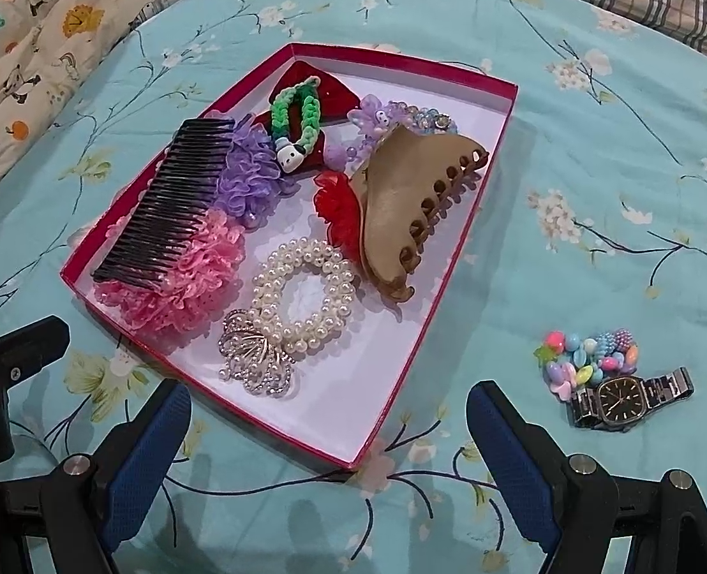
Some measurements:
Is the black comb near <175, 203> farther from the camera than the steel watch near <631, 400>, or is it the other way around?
The black comb, it's more distant.

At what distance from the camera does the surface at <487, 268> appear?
The surface at <487, 268> sits about 21.4 cm away.

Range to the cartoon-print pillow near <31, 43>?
Roughly 32.1 cm.

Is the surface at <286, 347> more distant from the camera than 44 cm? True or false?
false

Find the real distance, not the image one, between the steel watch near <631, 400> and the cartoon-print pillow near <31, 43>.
Estimated: 71.3 cm.

